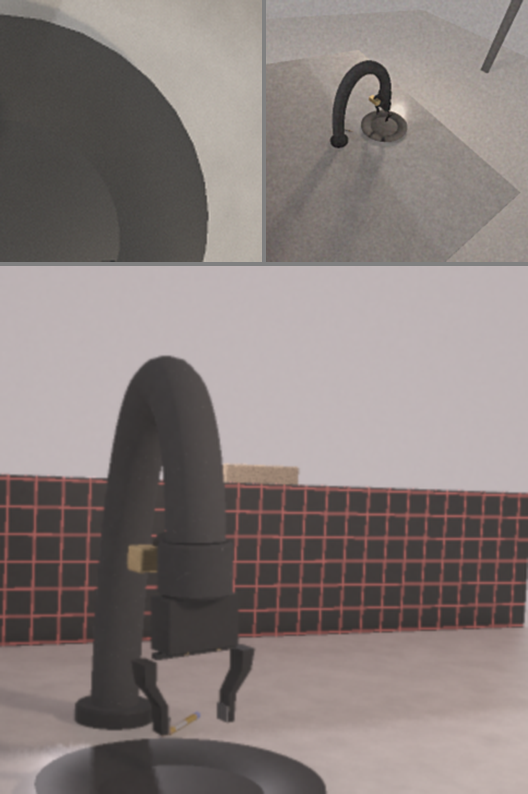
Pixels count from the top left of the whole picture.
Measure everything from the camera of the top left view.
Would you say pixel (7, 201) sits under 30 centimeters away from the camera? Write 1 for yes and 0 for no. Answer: 1
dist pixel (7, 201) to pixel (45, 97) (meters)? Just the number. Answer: 0.061
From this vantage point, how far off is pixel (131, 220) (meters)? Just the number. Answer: 0.205
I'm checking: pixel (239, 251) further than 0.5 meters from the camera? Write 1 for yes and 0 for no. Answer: 0
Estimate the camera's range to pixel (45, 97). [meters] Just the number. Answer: 0.183
